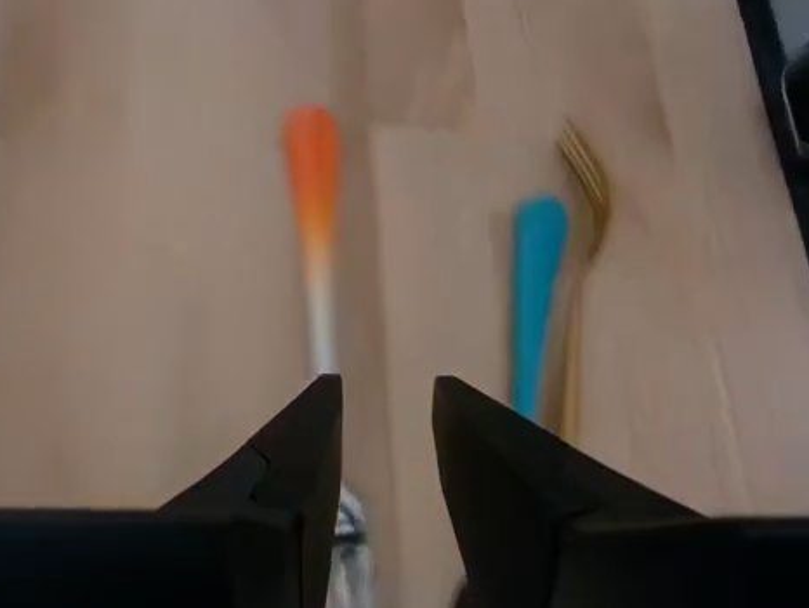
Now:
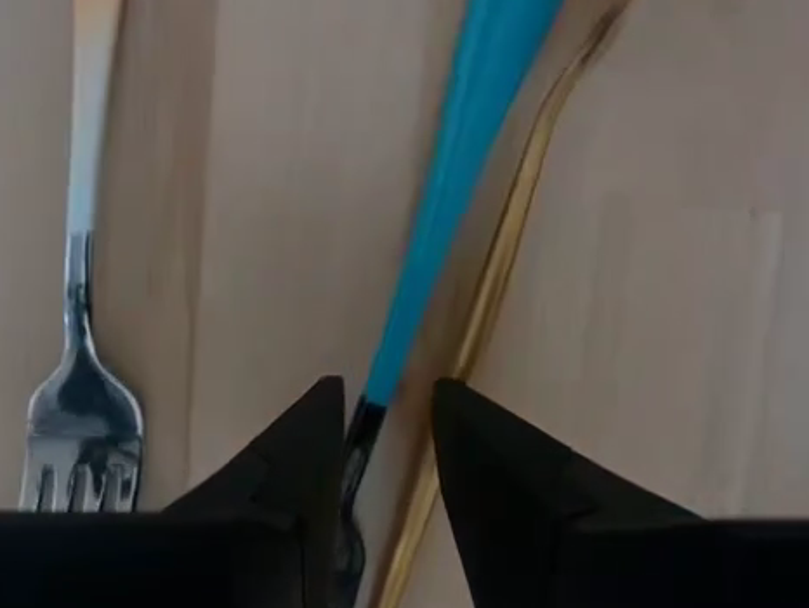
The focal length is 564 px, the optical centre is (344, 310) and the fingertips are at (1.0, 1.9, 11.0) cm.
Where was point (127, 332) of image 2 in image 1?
[354, 460]
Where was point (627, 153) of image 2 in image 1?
[628, 319]
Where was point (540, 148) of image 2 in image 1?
[577, 318]
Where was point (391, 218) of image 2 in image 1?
[501, 376]
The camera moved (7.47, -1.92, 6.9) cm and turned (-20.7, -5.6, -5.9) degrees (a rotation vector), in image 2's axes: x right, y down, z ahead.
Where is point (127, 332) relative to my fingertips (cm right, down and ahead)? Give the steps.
Match in image 1: (354, 460)
Lens distortion: small
Without the rotation = (354, 460) rotated by (20.7, 5.6, 5.9) degrees = (404, 256)
Shift in x = 404 − 127 = 277 px
Pixels from centre = 404 − 344 = 60 px
Depth = (focal length × move right − pixels from centre × move ahead) ÷ shift = (564 × 7.47 − 60 × 6.9) ÷ 277 = (4213.08 − 414) ÷ 277 = 3799.08 ÷ 277 = 13.7 cm
Right of the camera = (x − centre x) × depth ÷ focal length = (127 − 344) × 13.7 ÷ 564 = -5.3 cm
Down from the camera = (y − centre y) × depth ÷ focal length = (332 − 310) × 13.7 ÷ 564 = 0.5 cm
Offset = (right, down, depth) − fingertips = (-5.3, 0.5, 13.7) − (1.0, 1.9, 11.0) = (-6.3, -1.4, 2.7) cm
Between the fingers? no
